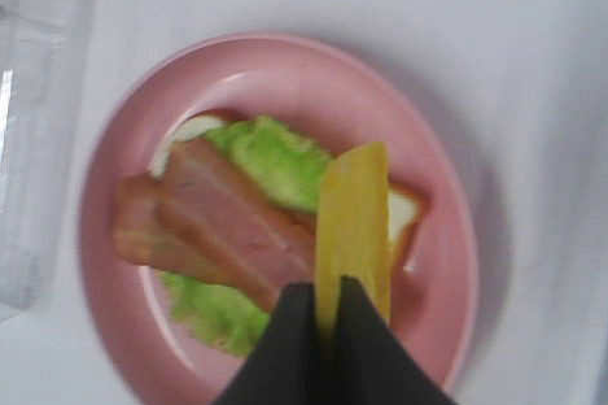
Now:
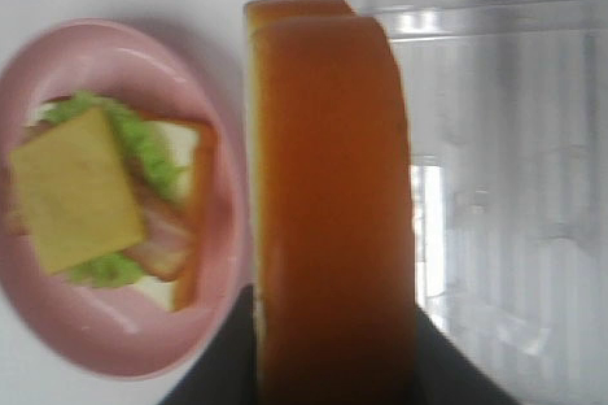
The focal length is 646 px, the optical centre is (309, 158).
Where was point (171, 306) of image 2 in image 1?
hidden
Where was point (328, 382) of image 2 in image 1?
moved
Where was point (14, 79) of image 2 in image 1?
[171, 78]
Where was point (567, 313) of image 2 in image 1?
out of view
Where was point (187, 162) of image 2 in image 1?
[394, 239]
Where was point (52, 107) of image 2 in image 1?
[216, 124]
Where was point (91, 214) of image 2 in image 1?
[252, 270]
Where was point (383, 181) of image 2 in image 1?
moved
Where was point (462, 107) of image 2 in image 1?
out of view
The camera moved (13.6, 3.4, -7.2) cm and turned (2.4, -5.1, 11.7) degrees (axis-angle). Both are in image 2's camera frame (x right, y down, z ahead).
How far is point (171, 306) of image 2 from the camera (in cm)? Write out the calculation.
Same point in image 1: hidden, so can't triangulate
Depth ≈ 36.5 cm
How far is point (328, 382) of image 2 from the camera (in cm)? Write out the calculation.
Same point in image 1: it moved, so can't triangulate
Depth ≈ 7.7 cm
